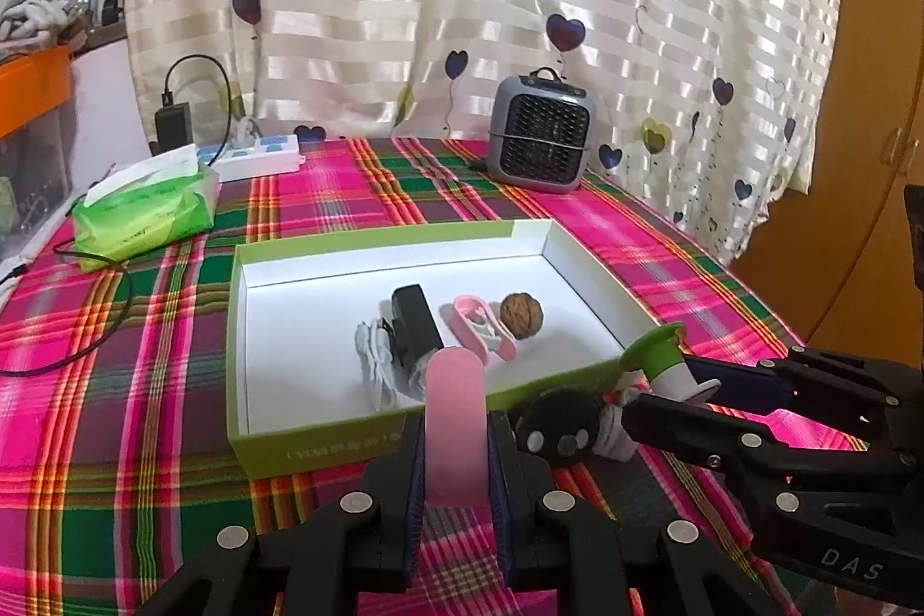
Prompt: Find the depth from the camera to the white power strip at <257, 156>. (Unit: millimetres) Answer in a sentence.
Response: Measured from the camera, the white power strip at <257, 156> is 389 millimetres away.

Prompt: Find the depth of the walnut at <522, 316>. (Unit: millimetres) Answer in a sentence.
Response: Measured from the camera, the walnut at <522, 316> is 242 millimetres away.

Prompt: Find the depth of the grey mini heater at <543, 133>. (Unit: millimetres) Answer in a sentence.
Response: Measured from the camera, the grey mini heater at <543, 133> is 414 millimetres away.

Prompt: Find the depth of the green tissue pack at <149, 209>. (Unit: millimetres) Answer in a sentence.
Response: Measured from the camera, the green tissue pack at <149, 209> is 262 millimetres away.

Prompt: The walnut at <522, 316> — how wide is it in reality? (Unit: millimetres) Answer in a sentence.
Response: To grasp the walnut at <522, 316>, the gripper must open about 29 millimetres.

